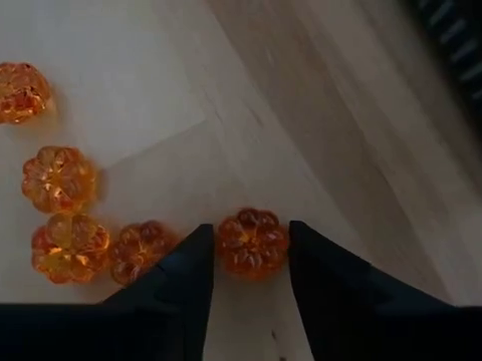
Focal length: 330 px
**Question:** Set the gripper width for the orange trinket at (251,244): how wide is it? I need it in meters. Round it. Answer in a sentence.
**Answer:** For the orange trinket at (251,244), the width is 0.02 m.

